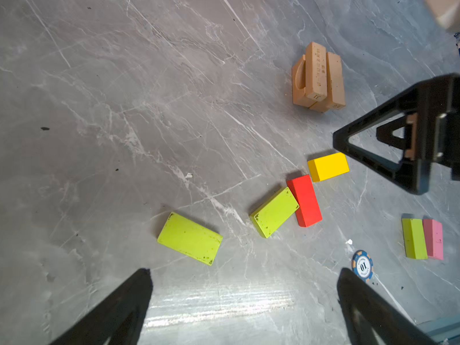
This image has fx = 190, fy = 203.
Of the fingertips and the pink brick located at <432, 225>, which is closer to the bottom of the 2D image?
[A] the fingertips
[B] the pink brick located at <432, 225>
A
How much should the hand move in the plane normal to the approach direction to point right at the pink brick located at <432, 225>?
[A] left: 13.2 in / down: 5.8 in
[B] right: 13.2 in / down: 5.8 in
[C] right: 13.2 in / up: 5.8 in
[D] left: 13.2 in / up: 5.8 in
B
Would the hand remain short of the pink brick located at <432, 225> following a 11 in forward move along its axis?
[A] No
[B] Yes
A
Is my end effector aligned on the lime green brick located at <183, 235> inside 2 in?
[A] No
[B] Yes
A
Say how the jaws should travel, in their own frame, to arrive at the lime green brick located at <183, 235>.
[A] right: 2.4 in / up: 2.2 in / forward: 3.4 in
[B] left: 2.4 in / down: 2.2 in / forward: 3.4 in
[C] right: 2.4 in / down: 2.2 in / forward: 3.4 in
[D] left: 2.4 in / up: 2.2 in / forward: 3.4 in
B
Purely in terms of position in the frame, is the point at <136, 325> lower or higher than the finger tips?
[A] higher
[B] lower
B
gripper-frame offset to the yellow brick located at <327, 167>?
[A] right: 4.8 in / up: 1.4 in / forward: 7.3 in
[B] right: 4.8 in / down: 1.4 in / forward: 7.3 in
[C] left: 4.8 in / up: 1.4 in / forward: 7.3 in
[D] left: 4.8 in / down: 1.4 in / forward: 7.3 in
B
